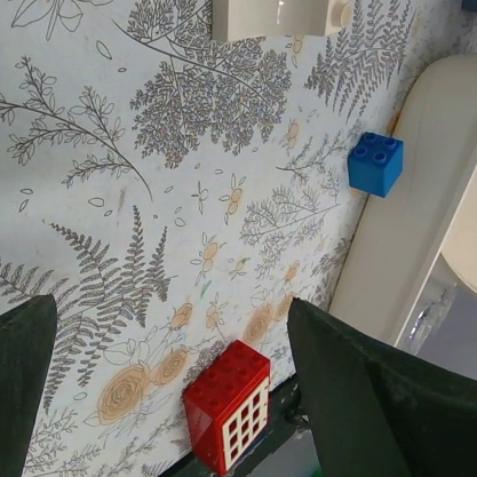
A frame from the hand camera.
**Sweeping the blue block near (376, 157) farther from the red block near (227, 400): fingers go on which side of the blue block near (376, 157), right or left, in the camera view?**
Left.

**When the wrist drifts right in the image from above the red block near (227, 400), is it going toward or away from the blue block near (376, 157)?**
Toward.

